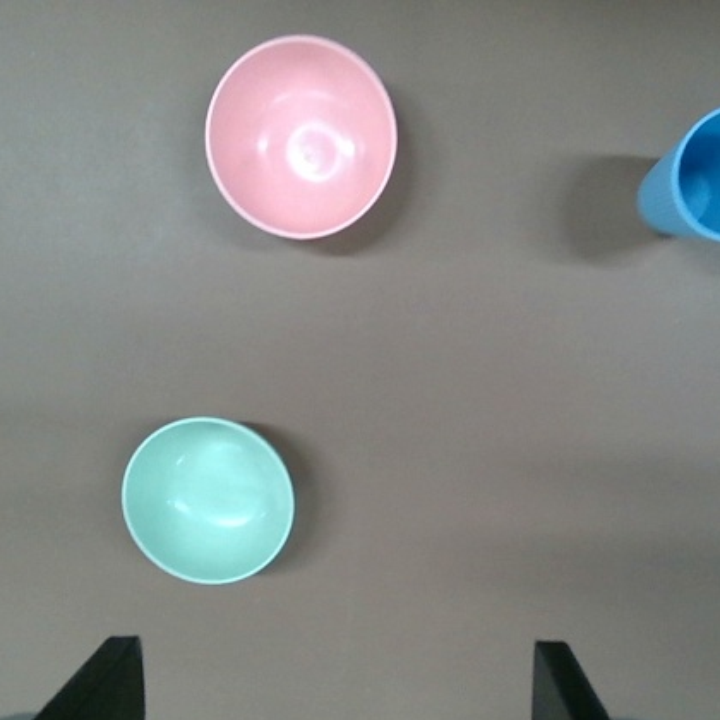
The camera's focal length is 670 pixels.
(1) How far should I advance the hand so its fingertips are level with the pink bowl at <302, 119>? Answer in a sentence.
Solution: The remaining forward travel before the fingers are even with the pink bowl at <302, 119> is 0.369 meters.
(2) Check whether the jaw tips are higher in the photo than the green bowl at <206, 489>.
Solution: No.
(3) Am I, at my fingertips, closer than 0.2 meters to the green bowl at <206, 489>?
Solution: no
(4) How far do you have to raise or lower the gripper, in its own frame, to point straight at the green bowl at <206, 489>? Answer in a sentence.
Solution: The up/down offset of the green bowl at <206, 489> from the tool axis, in the tool frame, is 0.051 meters down.
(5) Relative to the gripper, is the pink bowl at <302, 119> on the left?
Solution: yes
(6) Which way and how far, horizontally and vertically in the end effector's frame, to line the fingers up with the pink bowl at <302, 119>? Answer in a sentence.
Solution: Aligning the claw with the pink bowl at <302, 119> in the gripper's own frame takes 0.051 meters left and 0.243 meters up.
